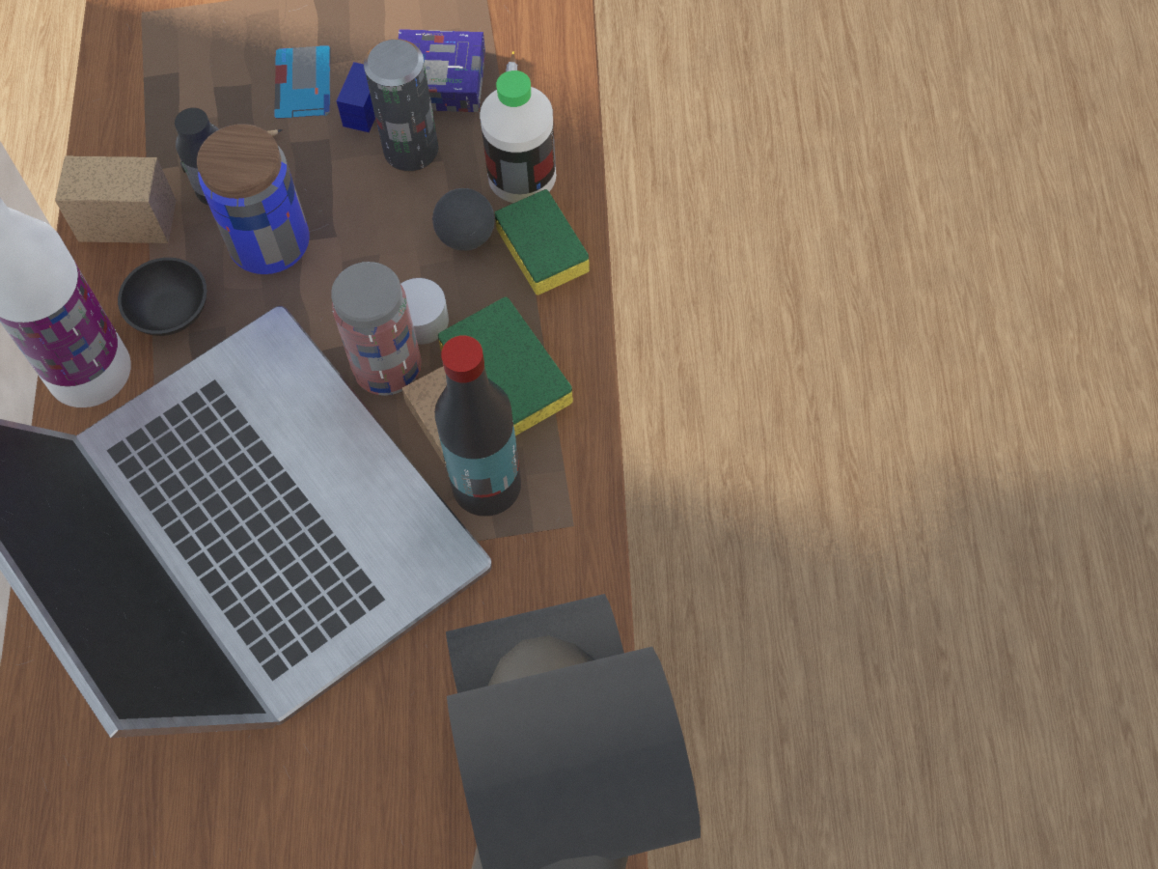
Camera distance of the box at column 116, row 199 in m? Answer in JSON.
Answer: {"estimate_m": 1.36}
Please estimate how far the box at column 116, row 199 lies from the block at column 356, row 100. I need it in m. Answer in JSON.
Answer: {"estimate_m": 0.24}
Find the depth of the can at column 401, row 104. I need it in m. Answer in JSON.
Answer: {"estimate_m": 1.35}
Distance of the block at column 356, row 100 from the lens in m? Answer in JSON.
Answer: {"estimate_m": 1.44}
Find the depth of the bottle at column 518, row 138. I need it in m. Answer in JSON.
Answer: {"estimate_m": 1.34}
Can you measure the can at column 401, row 104 to the spot at pixel column 735, row 328 in m? Answer in JSON.
Answer: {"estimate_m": 1.05}
I'd like to know which is nearer the camera: the spot at pixel column 391, row 459 or the spot at pixel column 705, row 276. Answer in JSON.
Answer: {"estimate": "spot at pixel column 391, row 459"}
From the camera's point of view, is the spot at pixel column 743, row 405 or the spot at pixel column 502, row 276 farther away? Answer in JSON.
Answer: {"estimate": "spot at pixel column 743, row 405"}
